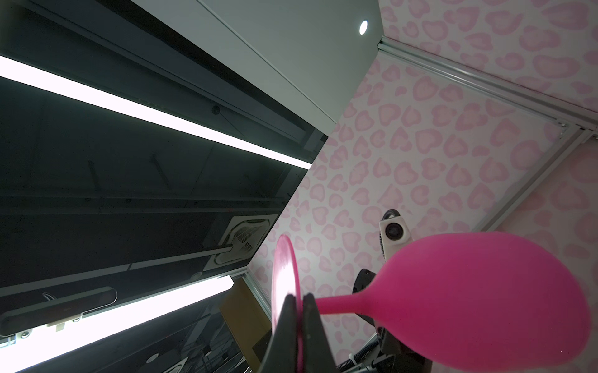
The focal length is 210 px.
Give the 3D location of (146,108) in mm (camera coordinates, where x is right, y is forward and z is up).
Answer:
(-947, 1313, 469)

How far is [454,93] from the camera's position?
2.034 ft

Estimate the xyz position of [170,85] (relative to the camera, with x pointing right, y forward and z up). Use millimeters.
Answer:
(-1160, 1918, 885)

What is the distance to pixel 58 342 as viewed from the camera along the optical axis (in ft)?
1.487

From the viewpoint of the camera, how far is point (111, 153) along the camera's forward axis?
196.6cm

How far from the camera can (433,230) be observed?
63.2 centimetres

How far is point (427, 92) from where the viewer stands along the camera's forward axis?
65.9 centimetres

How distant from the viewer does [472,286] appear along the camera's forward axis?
10.7cm

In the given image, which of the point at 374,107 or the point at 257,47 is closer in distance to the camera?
the point at 374,107

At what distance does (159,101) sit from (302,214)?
1.888 meters

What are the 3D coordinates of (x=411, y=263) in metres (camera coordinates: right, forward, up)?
(0.069, 0.126, -0.043)

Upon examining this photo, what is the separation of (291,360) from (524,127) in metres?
0.778

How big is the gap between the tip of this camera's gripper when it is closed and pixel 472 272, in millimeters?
96

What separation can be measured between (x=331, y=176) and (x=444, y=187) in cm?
36.7

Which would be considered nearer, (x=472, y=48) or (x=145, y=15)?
(x=472, y=48)

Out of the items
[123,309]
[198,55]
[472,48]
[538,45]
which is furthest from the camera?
[198,55]

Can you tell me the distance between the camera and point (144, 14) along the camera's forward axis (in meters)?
1.426

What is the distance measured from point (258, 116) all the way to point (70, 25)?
5.136ft

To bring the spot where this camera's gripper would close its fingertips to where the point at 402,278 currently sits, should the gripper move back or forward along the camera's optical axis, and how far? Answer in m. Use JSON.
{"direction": "forward", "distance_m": 0.029}

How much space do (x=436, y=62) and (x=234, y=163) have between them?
2.766 meters

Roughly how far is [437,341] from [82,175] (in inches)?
107.00

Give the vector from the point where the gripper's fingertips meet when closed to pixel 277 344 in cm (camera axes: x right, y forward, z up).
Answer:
(-0.5, -2.8, 0.4)

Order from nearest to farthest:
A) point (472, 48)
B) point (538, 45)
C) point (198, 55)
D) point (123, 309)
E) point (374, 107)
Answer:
point (538, 45) → point (472, 48) → point (123, 309) → point (374, 107) → point (198, 55)

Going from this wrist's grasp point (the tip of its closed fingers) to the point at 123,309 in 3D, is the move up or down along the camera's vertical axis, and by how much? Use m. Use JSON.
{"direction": "down", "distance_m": 0.263}

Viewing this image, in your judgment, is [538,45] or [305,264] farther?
[305,264]

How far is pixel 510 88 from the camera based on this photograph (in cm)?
53.4

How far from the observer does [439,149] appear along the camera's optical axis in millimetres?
634
